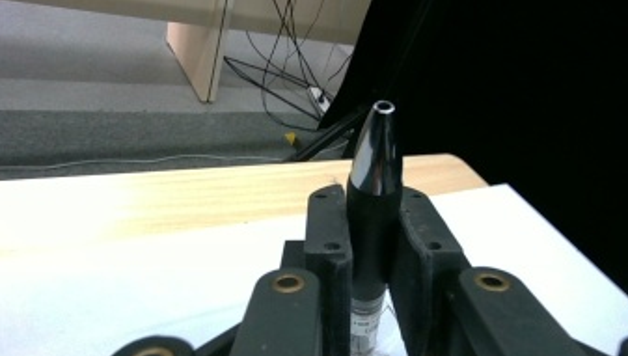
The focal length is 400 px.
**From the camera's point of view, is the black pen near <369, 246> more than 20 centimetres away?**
No.

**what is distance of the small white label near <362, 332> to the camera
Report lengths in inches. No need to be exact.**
The range from the camera to the small white label near <362, 332> is 5 inches.

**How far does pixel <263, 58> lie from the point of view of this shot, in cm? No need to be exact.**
Seen from the camera, pixel <263, 58> lies at a depth of 209 centimetres.

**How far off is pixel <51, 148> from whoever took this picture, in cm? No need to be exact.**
Relative to the camera, pixel <51, 148> sits at a depth of 131 centimetres.

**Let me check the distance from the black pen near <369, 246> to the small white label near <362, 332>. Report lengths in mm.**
The distance from the black pen near <369, 246> to the small white label near <362, 332> is 38 millimetres.

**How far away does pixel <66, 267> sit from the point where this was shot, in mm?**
In camera coordinates, pixel <66, 267> has a depth of 273 millimetres.

